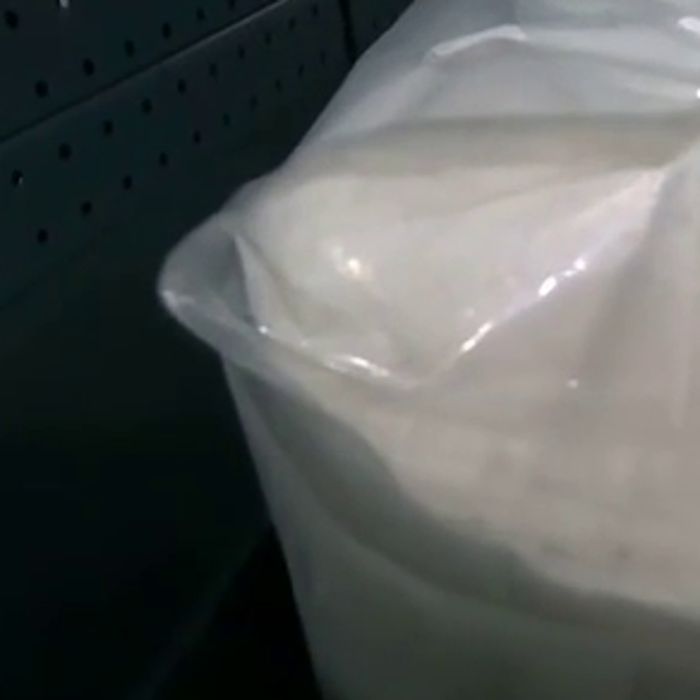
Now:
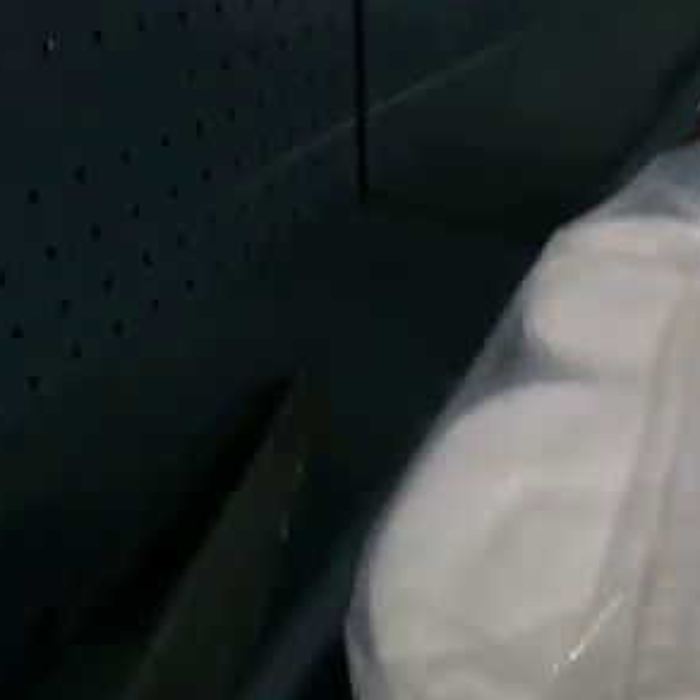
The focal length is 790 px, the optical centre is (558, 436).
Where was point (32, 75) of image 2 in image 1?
out of view
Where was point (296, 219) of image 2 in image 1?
[307, 74]
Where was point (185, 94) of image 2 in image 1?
out of view
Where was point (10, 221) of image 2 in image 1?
out of view
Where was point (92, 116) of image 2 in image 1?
out of view
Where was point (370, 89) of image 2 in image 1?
out of view
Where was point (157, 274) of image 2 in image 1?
[156, 126]
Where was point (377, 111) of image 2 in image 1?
out of view
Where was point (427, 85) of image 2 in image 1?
out of view
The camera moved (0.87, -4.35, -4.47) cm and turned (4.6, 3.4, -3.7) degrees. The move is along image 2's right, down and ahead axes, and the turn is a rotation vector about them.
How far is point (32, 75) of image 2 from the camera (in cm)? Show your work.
Match in image 1: out of view, so can't triangulate
Depth by eye ≈ 32.3 cm
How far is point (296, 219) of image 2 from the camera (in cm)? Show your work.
Match in image 1: (307, 74)
Lens distortion: small
With the camera's turn undone = (307, 74) rotated by (-4.6, -3.4, 3.7) degrees = (286, 125)
Parallax in y = 125 - 219 = -94 px
Pixels from centre = 125 - 436 = -311 px
Depth = (focal length × move down - pixels from centre × move ahead) / parallax = (790 × (-4.35) - (-311) × (-4.47)) / (-94) = (-3436.5 - 1390.17) / (-94) = -4826.67 / (-94) = 51.3 cm
